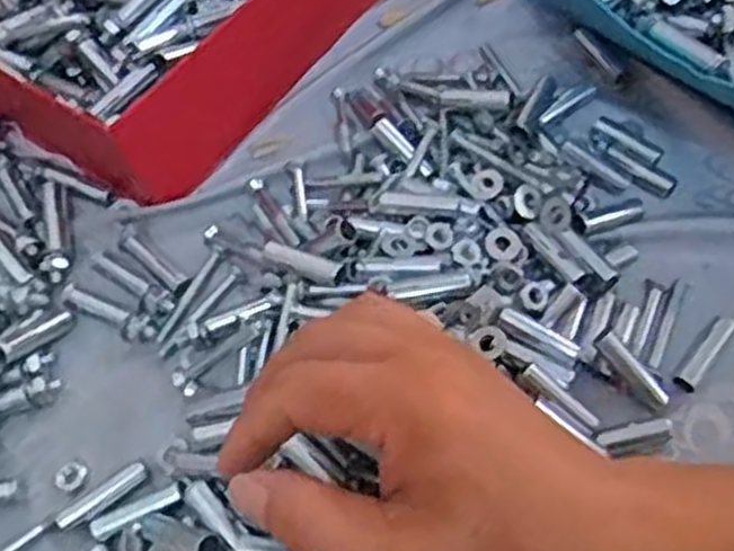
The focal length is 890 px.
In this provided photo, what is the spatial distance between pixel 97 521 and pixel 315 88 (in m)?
0.251

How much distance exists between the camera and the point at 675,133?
459 mm

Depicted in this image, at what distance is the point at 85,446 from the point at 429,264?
0.583 feet

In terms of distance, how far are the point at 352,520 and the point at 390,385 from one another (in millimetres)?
43

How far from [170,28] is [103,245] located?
0.383 feet

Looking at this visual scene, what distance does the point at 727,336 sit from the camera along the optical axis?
0.398 metres

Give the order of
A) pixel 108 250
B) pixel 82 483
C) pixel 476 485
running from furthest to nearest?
1. pixel 108 250
2. pixel 82 483
3. pixel 476 485

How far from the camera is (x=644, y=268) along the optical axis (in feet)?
1.376

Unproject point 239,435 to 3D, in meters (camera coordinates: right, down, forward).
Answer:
(-0.041, 0.053, 0.310)

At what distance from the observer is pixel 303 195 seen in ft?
1.539

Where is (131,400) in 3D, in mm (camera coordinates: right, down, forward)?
(-109, 57, 439)

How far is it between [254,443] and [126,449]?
139 mm

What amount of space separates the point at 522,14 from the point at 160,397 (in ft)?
0.980

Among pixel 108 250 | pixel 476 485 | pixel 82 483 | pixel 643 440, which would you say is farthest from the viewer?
pixel 108 250

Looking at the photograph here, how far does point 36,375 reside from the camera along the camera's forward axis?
0.441 m

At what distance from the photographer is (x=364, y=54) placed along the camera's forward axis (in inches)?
20.33

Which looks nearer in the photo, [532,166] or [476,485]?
[476,485]

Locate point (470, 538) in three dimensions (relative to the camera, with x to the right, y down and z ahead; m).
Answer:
(0.033, 0.080, 0.277)

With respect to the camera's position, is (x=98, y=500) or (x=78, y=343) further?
(x=78, y=343)

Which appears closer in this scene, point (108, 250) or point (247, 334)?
point (247, 334)

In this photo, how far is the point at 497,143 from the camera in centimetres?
45.2

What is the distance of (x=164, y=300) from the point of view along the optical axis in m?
0.449

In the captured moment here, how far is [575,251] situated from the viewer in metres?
0.414
